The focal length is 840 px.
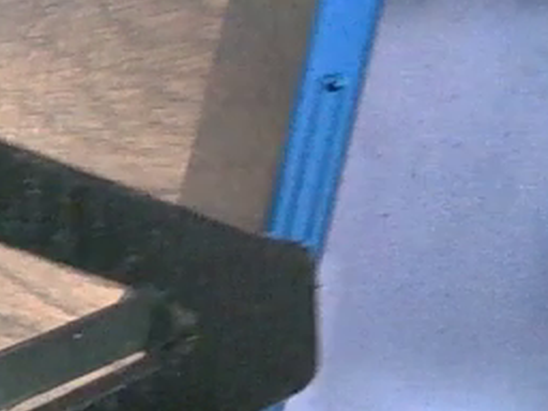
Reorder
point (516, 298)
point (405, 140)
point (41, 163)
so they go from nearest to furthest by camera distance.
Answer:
point (41, 163)
point (516, 298)
point (405, 140)

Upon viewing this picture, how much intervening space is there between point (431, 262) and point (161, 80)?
3.95 inches

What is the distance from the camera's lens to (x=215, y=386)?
3.36 inches

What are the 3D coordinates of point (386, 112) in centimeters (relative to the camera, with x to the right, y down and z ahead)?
(2.4, -2.0, 18.8)

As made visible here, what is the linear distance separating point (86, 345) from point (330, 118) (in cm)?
8.4

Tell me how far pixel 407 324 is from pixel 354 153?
0.040 m

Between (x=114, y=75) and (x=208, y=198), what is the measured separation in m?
0.120

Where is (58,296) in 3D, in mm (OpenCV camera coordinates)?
(-68, 28, 256)

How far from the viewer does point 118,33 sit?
25.3 cm

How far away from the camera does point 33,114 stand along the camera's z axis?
0.279 m

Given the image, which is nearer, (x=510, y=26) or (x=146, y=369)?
(x=146, y=369)

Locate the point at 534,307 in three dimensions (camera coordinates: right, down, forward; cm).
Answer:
(4.7, 1.9, 16.1)

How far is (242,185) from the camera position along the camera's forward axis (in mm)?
116

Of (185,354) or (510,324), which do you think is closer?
(185,354)

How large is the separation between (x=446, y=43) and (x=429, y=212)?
35 millimetres

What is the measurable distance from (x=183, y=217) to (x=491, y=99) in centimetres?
10.4

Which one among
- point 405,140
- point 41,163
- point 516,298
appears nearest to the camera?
point 41,163

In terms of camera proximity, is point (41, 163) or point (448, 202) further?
point (448, 202)

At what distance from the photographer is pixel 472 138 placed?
174mm

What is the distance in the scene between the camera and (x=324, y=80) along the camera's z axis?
96 millimetres

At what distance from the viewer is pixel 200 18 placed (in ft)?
0.756

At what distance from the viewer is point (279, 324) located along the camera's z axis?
89 millimetres

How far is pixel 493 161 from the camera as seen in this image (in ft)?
0.560
